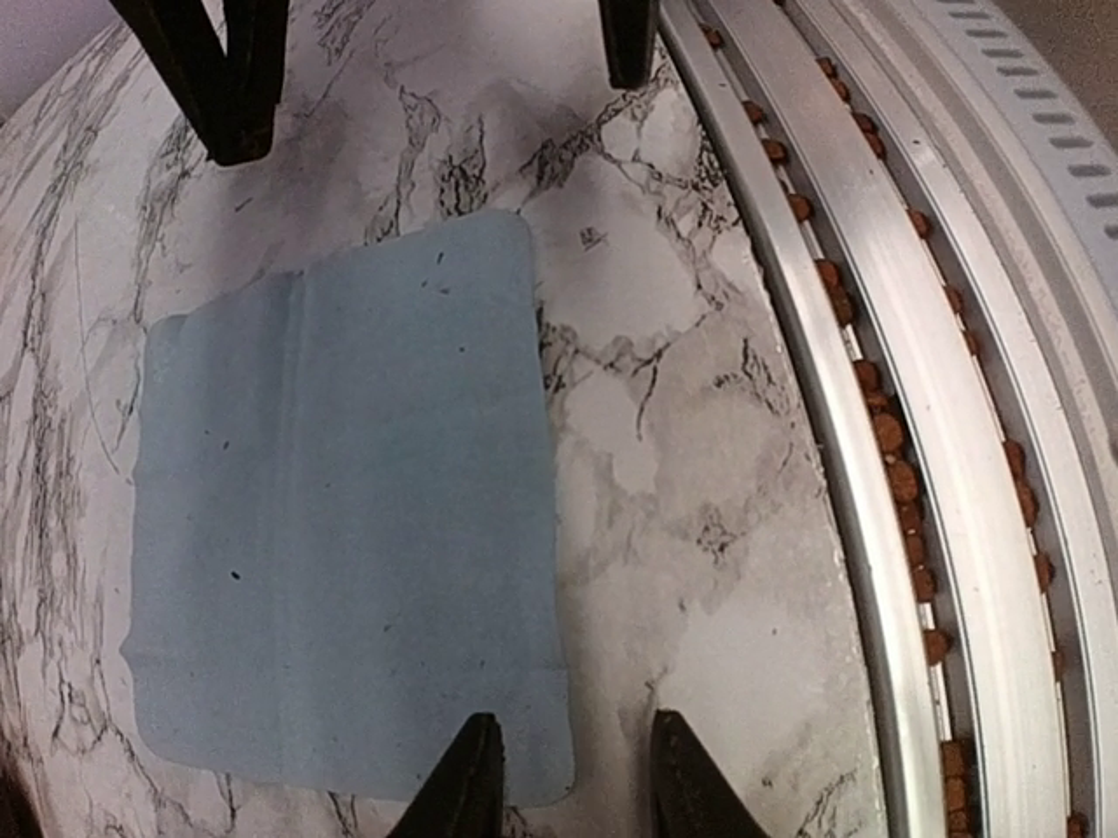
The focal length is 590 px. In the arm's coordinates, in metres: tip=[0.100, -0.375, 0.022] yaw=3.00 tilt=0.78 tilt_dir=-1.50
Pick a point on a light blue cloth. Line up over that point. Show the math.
Light blue cloth: at (343, 550)
Going straight down, the gripper lands at: (589, 726)
Offset right in the picture ~ -0.057 m
Offset up in the picture ~ 0.036 m
Picture right, in the arm's axes = (cos(yaw), sin(yaw)) = (cos(3.00), sin(3.00)) = (-0.990, 0.141)
Picture up, in the arm's axes = (-sin(yaw), cos(yaw)) = (-0.141, -0.990)
Move = offset right * picture right + offset up * picture up = -0.057 * (-0.990, 0.141) + 0.036 * (-0.141, -0.990) = (0.051, -0.044) m
New position = tip + move = (0.100, -0.375) + (0.051, -0.044) = (0.151, -0.419) m
Length of the move = sqrt(0.051**2 + (-0.044)**2) = 0.067 m
Lined up before the move (within 0.02 m)? 0.067 >= 0.02, so no
